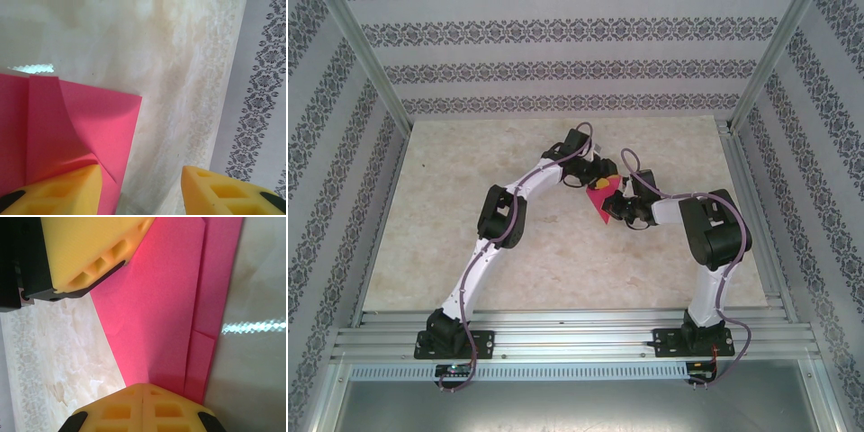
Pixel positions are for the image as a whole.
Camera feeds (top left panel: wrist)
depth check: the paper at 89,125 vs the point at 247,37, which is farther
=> the point at 247,37
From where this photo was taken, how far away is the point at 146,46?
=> around 11.2 centimetres
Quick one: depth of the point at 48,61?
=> around 6.4 centimetres
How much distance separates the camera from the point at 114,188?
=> around 12.0 centimetres
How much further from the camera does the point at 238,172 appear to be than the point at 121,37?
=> around 45.8 centimetres
